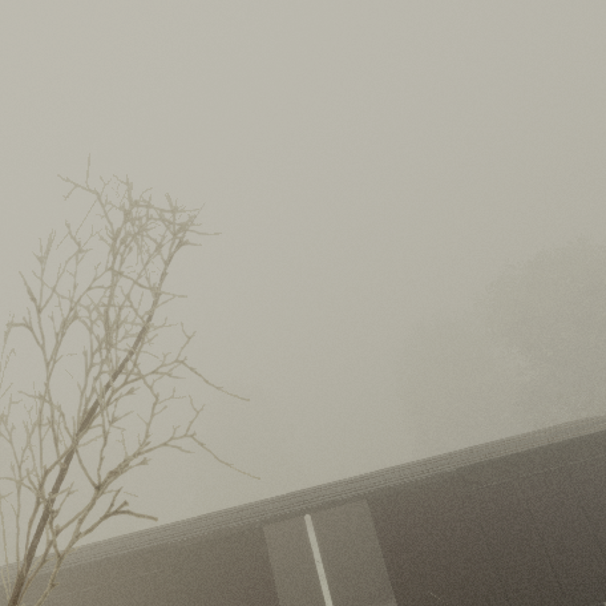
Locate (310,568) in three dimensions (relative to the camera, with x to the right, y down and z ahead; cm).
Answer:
(18, 847, 1309)

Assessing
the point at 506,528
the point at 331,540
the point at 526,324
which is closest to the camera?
the point at 506,528

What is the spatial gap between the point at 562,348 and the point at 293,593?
31.4 meters

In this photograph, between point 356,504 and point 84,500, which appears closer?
point 356,504

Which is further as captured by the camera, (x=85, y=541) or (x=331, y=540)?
(x=85, y=541)

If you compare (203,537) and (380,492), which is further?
(380,492)

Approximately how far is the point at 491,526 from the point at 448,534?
1113mm

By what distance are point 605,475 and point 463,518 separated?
13.0 feet

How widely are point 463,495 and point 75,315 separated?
34.6ft

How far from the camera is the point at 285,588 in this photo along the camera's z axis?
12.8 meters

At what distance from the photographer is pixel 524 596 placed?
34.2 feet

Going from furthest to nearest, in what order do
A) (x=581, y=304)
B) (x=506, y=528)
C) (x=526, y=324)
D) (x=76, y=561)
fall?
(x=526, y=324) → (x=581, y=304) → (x=506, y=528) → (x=76, y=561)

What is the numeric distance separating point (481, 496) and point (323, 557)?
544 centimetres

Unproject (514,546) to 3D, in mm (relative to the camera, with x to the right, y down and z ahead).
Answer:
(5194, 6107, 10792)

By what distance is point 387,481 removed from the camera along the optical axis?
11.2 m
